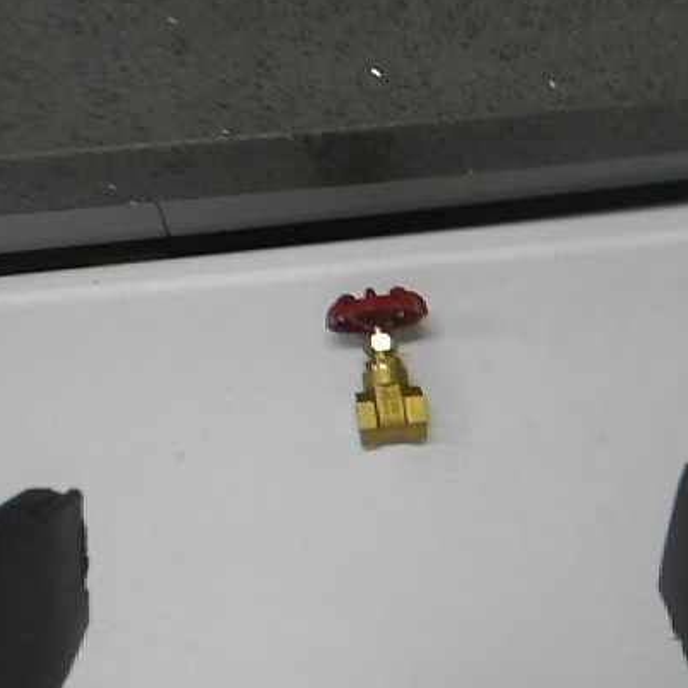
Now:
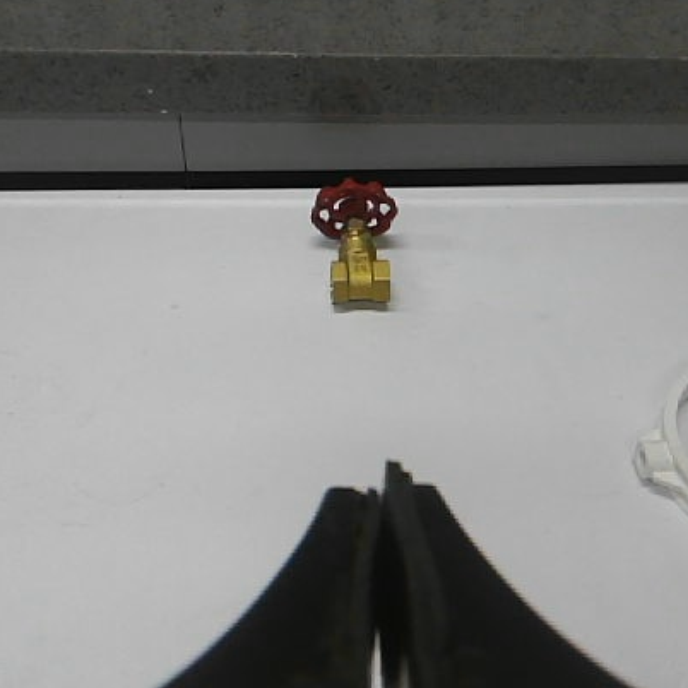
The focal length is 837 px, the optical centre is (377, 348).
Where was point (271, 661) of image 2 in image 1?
on the gripper
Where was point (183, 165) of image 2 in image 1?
[165, 231]
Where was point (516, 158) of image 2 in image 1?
[564, 188]
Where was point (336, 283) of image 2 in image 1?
[365, 426]
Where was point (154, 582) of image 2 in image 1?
out of view
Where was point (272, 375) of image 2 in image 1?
[300, 555]
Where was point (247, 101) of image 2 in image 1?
[234, 183]
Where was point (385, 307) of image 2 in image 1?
[422, 442]
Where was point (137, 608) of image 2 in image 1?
out of view
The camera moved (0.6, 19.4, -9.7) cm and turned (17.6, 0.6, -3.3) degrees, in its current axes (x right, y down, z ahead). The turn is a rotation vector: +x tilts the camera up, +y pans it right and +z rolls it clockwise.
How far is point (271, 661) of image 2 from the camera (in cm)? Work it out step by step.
Match in image 1: it moves with the camera, so can't triangulate
Estimated depth: about 7.3 cm
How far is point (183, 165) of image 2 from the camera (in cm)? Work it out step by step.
Match in image 1: (165, 231)
Lens distortion: small
Without the rotation = (165, 231) rotated by (-17.6, -0.6, 3.3) degrees = (155, 478)
Parallax in y = 478 - 165 = 313 px
Pixels from centre = 478 - 348 = 130 px
Depth = (focal length * move down - pixels from centre * move ahead) / parallax = (837 * 19.4 - 130 * (-9.7)) / 313 = (16237.8 - (-1261)) / 313 = 17498.8 / 313 = 55.9 cm
